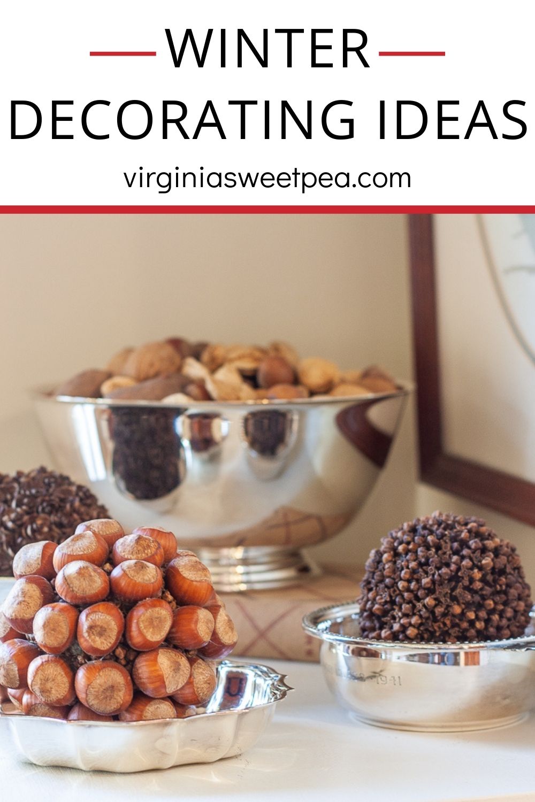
* **the rim of silver bowl located at column 221, row 404 span:** 0.230 meters
* **point-to-point distance the silver footed bowl located at column 229, row 470–the pedestal base of bowl located at column 257, row 567:** 0.072 meters
